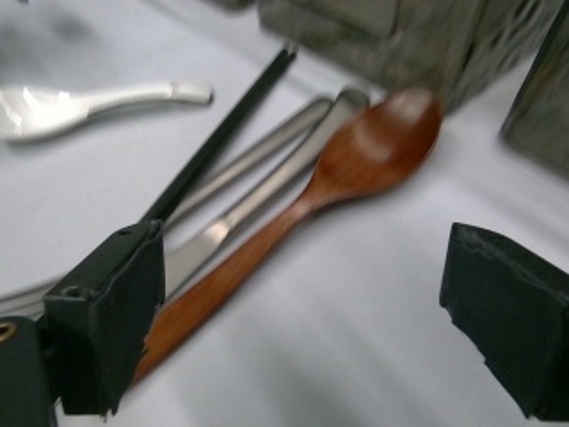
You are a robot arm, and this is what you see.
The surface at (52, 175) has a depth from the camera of 20 cm.
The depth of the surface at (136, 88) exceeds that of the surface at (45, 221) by 3 cm.
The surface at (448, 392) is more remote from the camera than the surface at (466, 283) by 3 cm.
